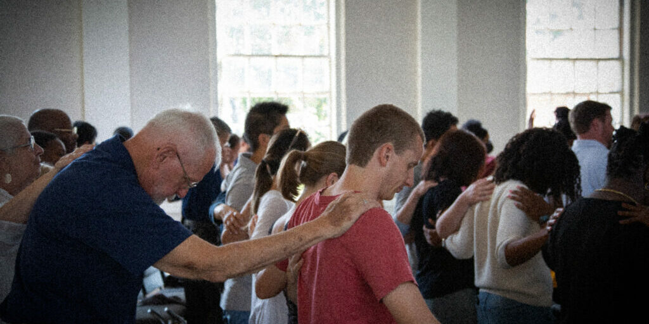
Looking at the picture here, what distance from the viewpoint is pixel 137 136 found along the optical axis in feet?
5.71

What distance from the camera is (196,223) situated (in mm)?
4008

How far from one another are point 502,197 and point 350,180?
1273 mm

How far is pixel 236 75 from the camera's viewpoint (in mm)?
7938

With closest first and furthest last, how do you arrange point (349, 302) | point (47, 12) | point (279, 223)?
point (349, 302) → point (279, 223) → point (47, 12)

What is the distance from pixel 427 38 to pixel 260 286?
6243 millimetres

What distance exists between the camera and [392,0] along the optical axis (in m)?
7.66

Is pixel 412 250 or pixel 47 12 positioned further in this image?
pixel 47 12

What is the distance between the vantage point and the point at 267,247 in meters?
1.62

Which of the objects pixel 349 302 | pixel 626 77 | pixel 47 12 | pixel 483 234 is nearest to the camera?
pixel 349 302

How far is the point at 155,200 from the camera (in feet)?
5.89

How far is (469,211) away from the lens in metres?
2.89

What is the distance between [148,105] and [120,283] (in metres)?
5.90

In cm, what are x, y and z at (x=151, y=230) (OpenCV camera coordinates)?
(-48, 19, 154)

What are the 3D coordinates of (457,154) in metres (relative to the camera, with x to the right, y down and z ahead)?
(0.75, -0.04, 3.10)

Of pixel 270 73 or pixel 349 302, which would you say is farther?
pixel 270 73

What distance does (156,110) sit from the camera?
7.16 meters

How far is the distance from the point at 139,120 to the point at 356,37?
3.12 m

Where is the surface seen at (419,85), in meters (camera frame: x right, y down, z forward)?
(1.32, -1.07, 7.71)

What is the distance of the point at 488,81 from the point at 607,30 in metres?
2.32

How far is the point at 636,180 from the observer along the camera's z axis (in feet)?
7.09

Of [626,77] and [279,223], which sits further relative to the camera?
[626,77]

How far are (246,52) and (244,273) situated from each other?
664 cm
